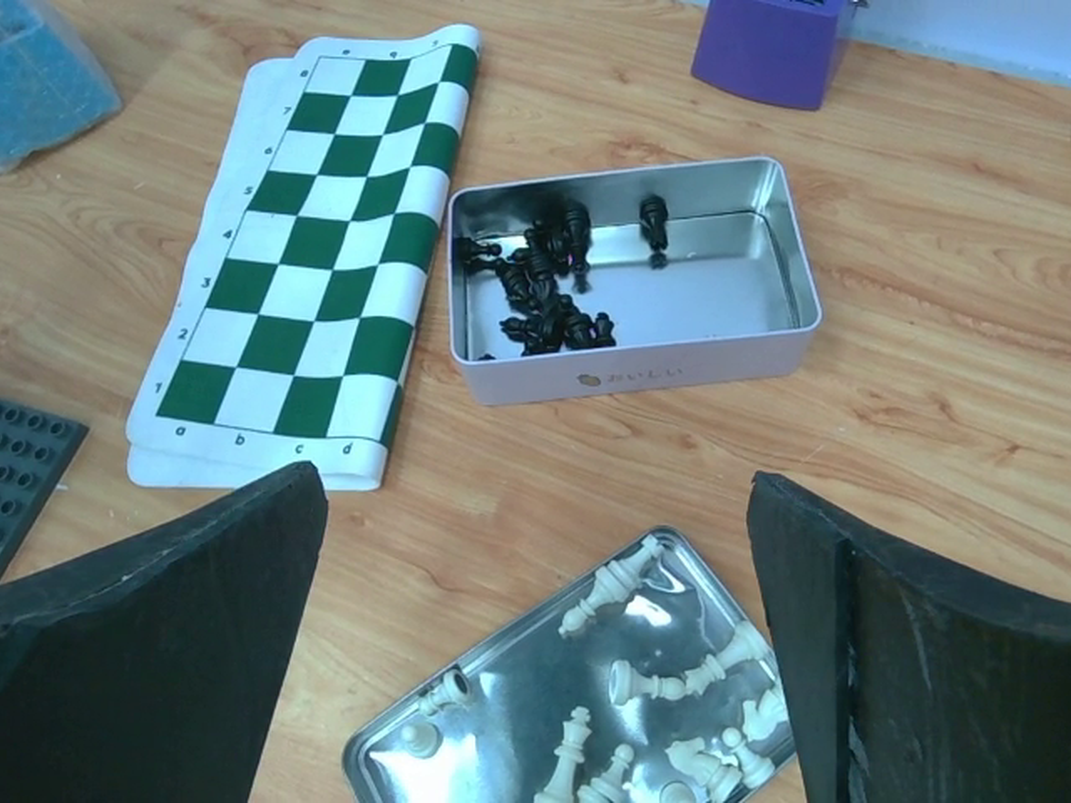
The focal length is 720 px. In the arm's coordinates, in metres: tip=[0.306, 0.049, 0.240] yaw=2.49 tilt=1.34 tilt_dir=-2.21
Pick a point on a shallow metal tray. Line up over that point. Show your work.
Shallow metal tray: pixel (531, 673)
Spot straight below the gripper: (572, 639)
Gap right in the image: about -0.020 m
Gap up in the image: about -0.015 m
Image right, in the arm's axes = (cos(yaw), sin(yaw)) = (cos(2.49), sin(2.49)) = (-0.795, 0.606)
Image up, in the arm's axes = (-sin(yaw), cos(yaw)) = (-0.606, -0.795)
Move = gap right * image right + gap up * image up = -0.020 * (-0.795, 0.606) + (-0.015) * (-0.606, -0.795) = (0.025, 0.000) m
Goal = tip + move = (0.306, 0.049) + (0.025, 0.000) = (0.331, 0.049) m
Length of the move = sqrt(0.025^2 + 0.000^2) = 0.025 m
Lined up before the move (within 0.02 m)? 0.025 >= 0.02, so no
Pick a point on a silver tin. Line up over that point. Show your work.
Silver tin: pixel (713, 317)
Spot straight below the gripper: (572, 639)
Gap right in the image: about 0.084 m
Gap up in the image: about 0.181 m
Image right, in the arm's axes = (cos(yaw), sin(yaw)) = (cos(2.49), sin(2.49)) = (-0.795, 0.606)
Image up, in the arm's axes = (-sin(yaw), cos(yaw)) = (-0.606, -0.795)
Move = gap right * image right + gap up * image up = 0.084 * (-0.795, 0.606) + 0.181 * (-0.606, -0.795) = (-0.176, -0.093) m
Goal = tip + move = (0.306, 0.049) + (-0.176, -0.093) = (0.130, -0.044) m
Length of the move = sqrt((-0.176)^2 + (-0.093)^2) = 0.199 m
Lined up before the move (within 0.02 m)? 0.199 >= 0.02, so no
